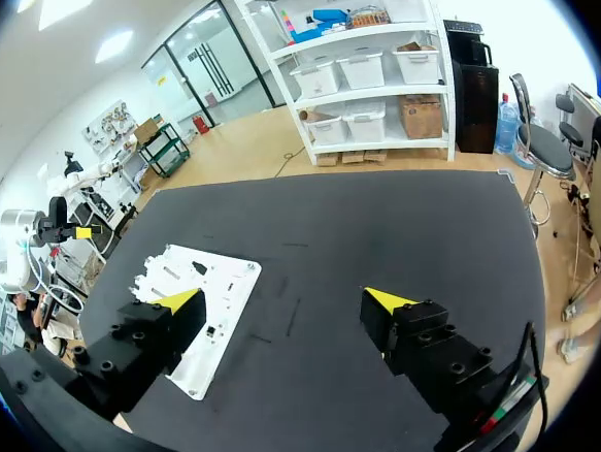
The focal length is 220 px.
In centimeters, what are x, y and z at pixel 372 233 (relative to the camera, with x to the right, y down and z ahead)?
(11.2, 1.3, 32.8)

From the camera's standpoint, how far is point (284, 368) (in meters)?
0.240

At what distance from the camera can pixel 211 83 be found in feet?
8.858

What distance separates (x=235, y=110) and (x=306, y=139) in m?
2.263

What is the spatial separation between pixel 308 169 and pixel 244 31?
7.774 feet

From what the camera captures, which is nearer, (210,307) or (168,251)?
(210,307)

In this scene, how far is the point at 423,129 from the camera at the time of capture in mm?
1160

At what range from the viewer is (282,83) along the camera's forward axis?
47.97 inches

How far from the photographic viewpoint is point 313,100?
4.013 ft

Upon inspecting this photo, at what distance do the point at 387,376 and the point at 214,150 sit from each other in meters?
3.017

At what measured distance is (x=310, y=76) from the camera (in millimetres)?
1107

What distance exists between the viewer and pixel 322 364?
0.756 ft

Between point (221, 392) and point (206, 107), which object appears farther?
point (206, 107)

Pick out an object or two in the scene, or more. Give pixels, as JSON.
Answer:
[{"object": "board", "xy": [228, 286]}]

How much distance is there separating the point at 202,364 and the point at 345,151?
63.02 inches

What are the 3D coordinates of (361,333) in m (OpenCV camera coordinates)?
(0.076, 0.134, 0.241)

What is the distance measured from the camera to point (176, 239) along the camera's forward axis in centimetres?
50.7

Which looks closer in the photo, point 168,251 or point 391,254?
point 391,254
